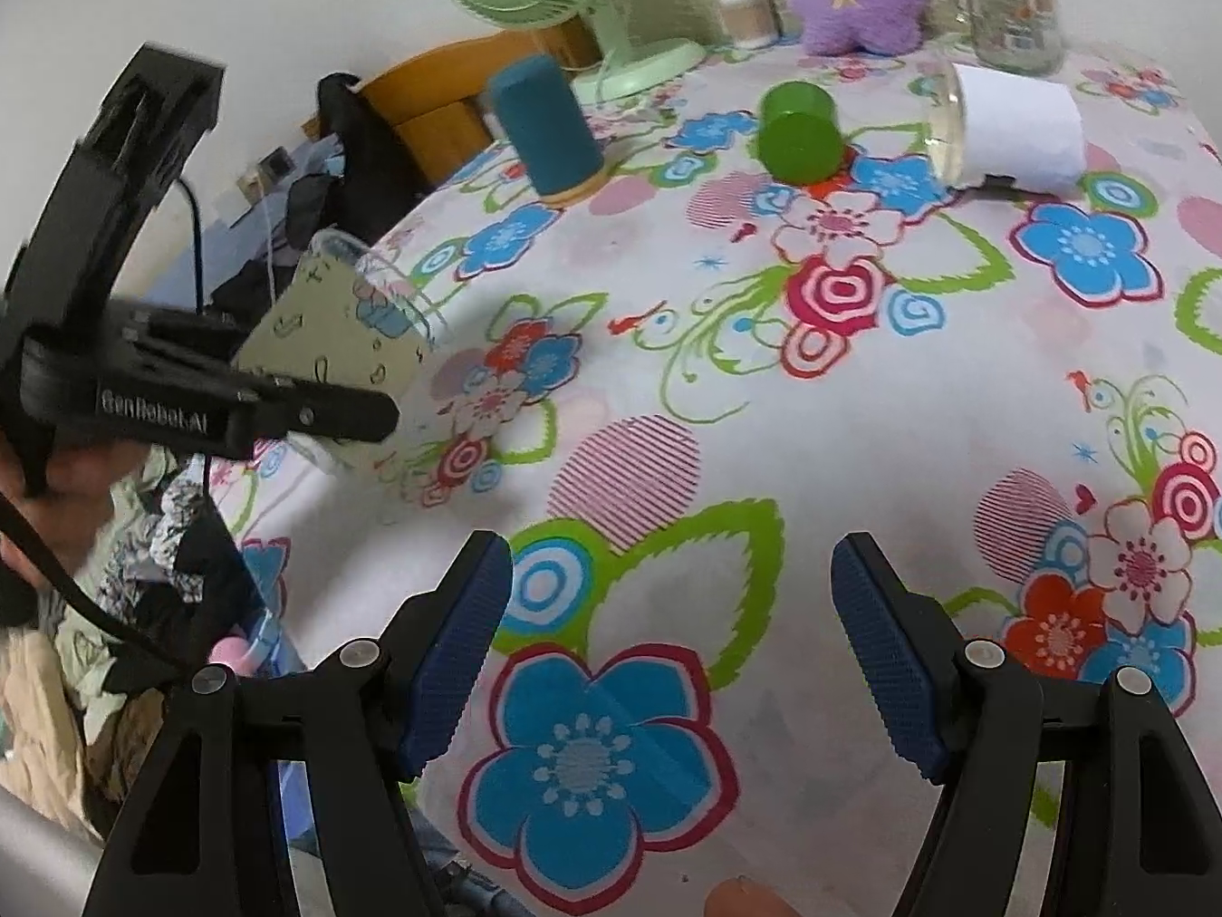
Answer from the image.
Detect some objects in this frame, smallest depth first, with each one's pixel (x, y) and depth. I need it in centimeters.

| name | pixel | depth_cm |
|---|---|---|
| white cylindrical container | [1023, 133] | 20.1 |
| green cylinder | [799, 140] | 28.2 |
| blue cylinder | [538, 111] | 33.4 |
| wooden chair | [429, 99] | 86.2 |
| black bag | [381, 181] | 93.3 |

